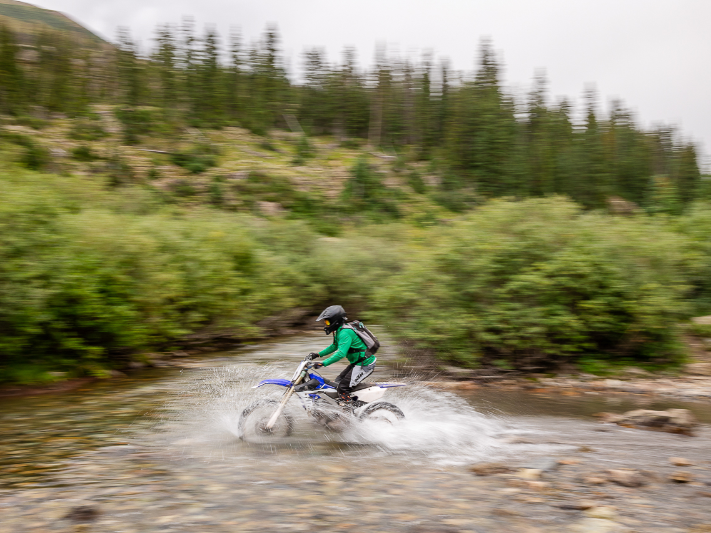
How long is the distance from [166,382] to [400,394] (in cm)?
735

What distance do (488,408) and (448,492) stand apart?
527 cm

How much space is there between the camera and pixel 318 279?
3239cm

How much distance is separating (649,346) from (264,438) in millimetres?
12216

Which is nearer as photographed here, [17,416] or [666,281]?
[17,416]

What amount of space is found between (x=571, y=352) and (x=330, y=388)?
9.16m

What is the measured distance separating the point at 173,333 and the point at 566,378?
41.6ft

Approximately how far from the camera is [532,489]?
24.4ft

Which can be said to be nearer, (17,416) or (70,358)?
(17,416)

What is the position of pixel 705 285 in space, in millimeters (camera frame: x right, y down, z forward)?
(15470, 829, 23586)

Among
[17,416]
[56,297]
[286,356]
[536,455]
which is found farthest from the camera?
[286,356]

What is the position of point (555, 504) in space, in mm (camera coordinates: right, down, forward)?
(2603, 3099, 6920)

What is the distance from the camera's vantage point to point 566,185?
66.9m

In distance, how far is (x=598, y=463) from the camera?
336 inches

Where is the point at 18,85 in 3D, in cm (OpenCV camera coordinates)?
(-4515, -2421, 7077)

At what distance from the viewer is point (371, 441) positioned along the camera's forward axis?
9.37 metres

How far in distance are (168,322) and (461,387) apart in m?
10.2

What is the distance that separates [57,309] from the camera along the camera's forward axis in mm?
13910

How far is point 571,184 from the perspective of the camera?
219ft

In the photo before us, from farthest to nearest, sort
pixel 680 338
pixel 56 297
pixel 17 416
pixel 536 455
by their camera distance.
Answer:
pixel 680 338 > pixel 56 297 > pixel 17 416 > pixel 536 455

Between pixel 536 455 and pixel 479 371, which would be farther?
pixel 479 371

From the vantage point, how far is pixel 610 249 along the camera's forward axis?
48.9 feet

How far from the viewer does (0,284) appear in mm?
12391
